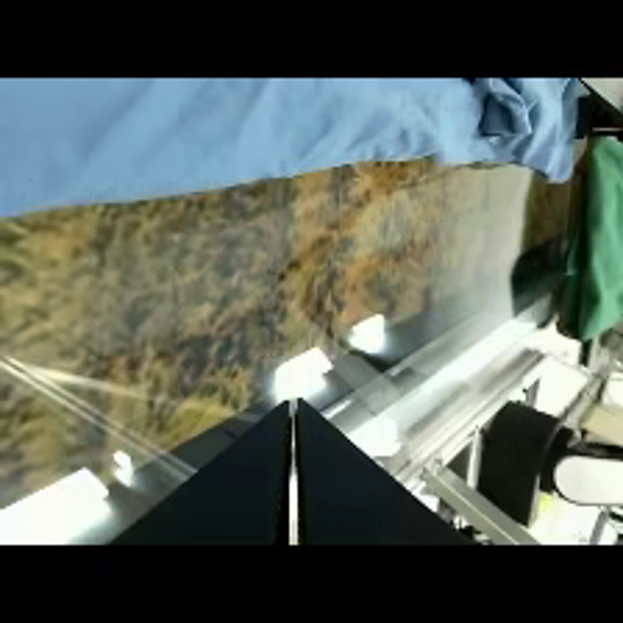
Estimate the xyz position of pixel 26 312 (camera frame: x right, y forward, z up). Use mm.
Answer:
(-122, 309, 4)

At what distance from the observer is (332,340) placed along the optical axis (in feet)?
1.719

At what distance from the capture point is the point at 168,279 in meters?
0.369

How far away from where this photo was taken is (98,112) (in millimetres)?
282

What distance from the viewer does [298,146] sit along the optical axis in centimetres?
38.1

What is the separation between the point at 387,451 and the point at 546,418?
0.249 metres

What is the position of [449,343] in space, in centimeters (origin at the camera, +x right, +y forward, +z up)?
(16.8, 70.7, -2.2)

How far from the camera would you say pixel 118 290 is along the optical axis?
0.345 metres

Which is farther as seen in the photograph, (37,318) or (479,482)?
(479,482)

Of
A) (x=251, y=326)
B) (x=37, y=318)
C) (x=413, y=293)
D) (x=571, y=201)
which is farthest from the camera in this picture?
(x=571, y=201)

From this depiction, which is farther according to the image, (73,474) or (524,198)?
(524,198)

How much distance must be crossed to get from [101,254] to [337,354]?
25.1 cm

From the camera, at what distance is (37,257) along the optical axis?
0.999 ft

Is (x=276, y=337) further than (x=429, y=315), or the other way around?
(x=429, y=315)

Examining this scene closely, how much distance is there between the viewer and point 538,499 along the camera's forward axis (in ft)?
2.591

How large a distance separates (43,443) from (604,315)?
80.1 cm

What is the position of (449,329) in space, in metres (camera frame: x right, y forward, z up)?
(0.166, 0.697, -0.008)

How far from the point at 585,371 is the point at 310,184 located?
93.1 cm

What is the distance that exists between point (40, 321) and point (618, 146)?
742 mm

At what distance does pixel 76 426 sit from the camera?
1.153 ft

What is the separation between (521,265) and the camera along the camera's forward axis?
81.0 centimetres

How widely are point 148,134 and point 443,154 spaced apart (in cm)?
28.5

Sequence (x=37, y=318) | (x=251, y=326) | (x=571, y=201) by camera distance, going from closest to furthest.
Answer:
(x=37, y=318) < (x=251, y=326) < (x=571, y=201)
